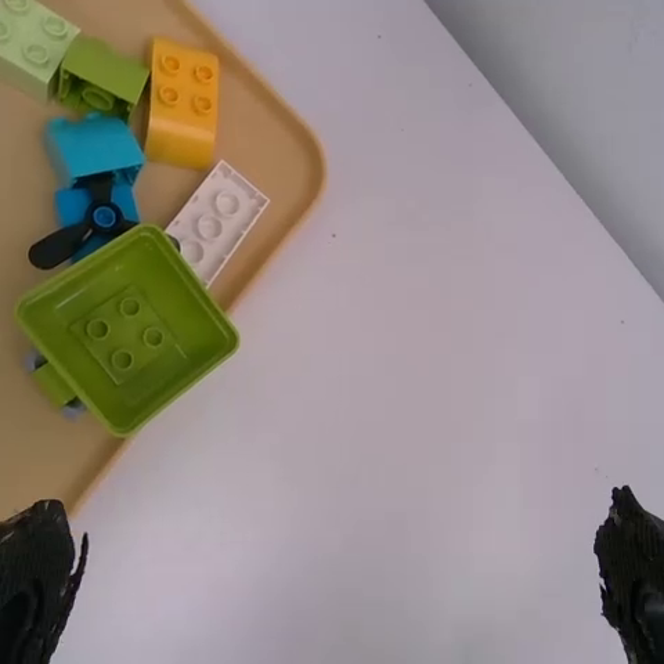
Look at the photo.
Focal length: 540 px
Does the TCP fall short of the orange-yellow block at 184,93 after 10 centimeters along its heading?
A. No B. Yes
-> B
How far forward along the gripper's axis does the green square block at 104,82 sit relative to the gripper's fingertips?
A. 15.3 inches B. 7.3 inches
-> B
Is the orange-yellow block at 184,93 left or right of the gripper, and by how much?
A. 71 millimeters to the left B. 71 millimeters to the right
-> A
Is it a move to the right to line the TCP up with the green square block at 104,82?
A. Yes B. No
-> B
